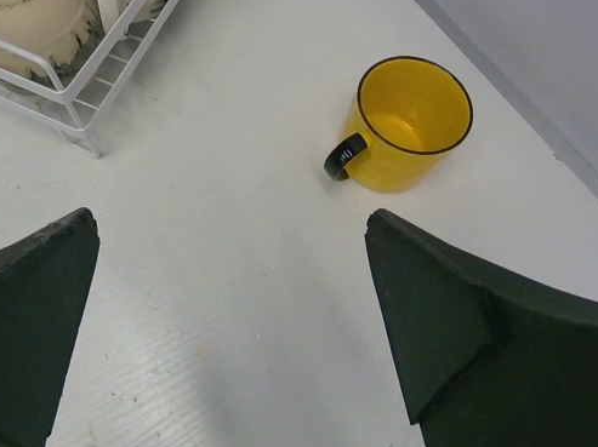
the beige mug at (26,1) approach depth from the gripper tips - 0.21 m.
the black handle at (354,144) approach depth from the gripper tips - 0.15 m.
the yellow cup at (411,110) approach depth from the gripper tips - 0.22 m.
lateral gap from the fingertips to the black handle at (354,144) - Right: 0.09 m.
